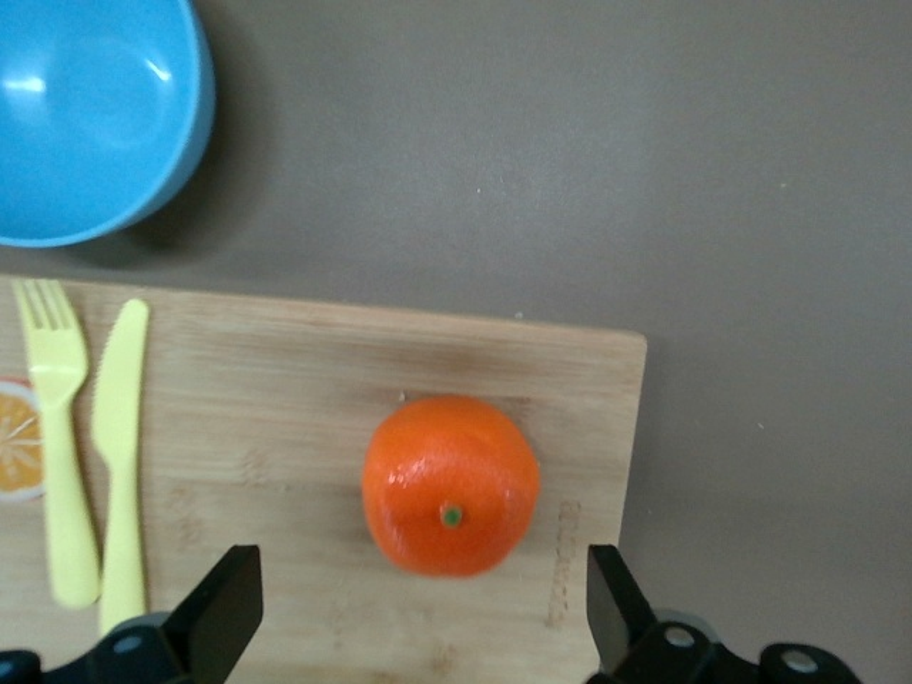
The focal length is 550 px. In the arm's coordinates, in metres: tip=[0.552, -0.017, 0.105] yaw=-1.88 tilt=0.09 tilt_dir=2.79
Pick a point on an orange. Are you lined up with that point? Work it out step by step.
Orange: pixel (452, 486)
Going straight down, the gripper lands at: (433, 490)
Error right in the image: about 0.007 m
Error up in the image: about 0.001 m
Image right, in the arm's axes = (cos(yaw), sin(yaw)) = (cos(-1.88), sin(-1.88)) = (-0.304, -0.953)
Image up, in the arm's axes = (-sin(yaw), cos(yaw)) = (0.953, -0.304)
Move = error right * image right + error up * image up = 0.007 * (-0.304, -0.953) + 0.001 * (0.953, -0.304) = (-0.001, -0.007) m
New position = tip + move = (0.552, -0.017) + (-0.001, -0.007) = (0.551, -0.024) m
Distance to move = sqrt((-0.001)^2 + (-0.007)^2) = 0.007 m
Lined up (within 0.02 m)? 0.007 < 0.02, so yes
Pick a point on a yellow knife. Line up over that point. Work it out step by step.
Yellow knife: pixel (123, 443)
Going straight down, the gripper lands at: (433, 490)
Error right in the image: about -0.149 m
Error up in the image: about 0.003 m
Image right, in the arm's axes = (cos(yaw), sin(yaw)) = (cos(-1.88), sin(-1.88)) = (-0.304, -0.953)
Image up, in the arm's axes = (-sin(yaw), cos(yaw)) = (0.953, -0.304)
Move = error right * image right + error up * image up = -0.149 * (-0.304, -0.953) + 0.003 * (0.953, -0.304) = (0.048, 0.141) m
New position = tip + move = (0.552, -0.017) + (0.048, 0.141) = (0.600, 0.124) m
Distance to move = sqrt(0.048^2 + 0.141^2) = 0.149 m
Lined up already (within 0.02 m)? 0.149 >= 0.02, so no
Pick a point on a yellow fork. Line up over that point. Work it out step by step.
Yellow fork: pixel (54, 428)
Going straight down, the gripper lands at: (433, 490)
Error right in the image: about -0.177 m
Error up in the image: about 0.012 m
Image right, in the arm's axes = (cos(yaw), sin(yaw)) = (cos(-1.88), sin(-1.88)) = (-0.304, -0.953)
Image up, in the arm's axes = (-sin(yaw), cos(yaw)) = (0.953, -0.304)
Move = error right * image right + error up * image up = -0.177 * (-0.304, -0.953) + 0.012 * (0.953, -0.304) = (0.065, 0.165) m
New position = tip + move = (0.552, -0.017) + (0.065, 0.165) = (0.617, 0.148) m
Distance to move = sqrt(0.065^2 + 0.165^2) = 0.177 m
Lined up already (within 0.02 m)? 0.177 >= 0.02, so no
